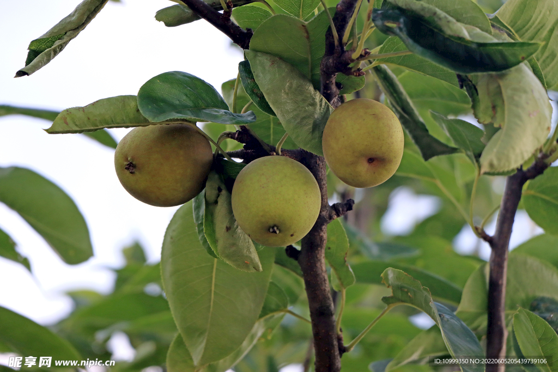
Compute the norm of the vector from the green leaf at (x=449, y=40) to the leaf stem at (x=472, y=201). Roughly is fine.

7 inches.

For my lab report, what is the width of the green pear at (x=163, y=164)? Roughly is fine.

2 inches.

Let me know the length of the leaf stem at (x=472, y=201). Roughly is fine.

2 inches.

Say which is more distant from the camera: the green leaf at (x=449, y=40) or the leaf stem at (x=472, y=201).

The leaf stem.

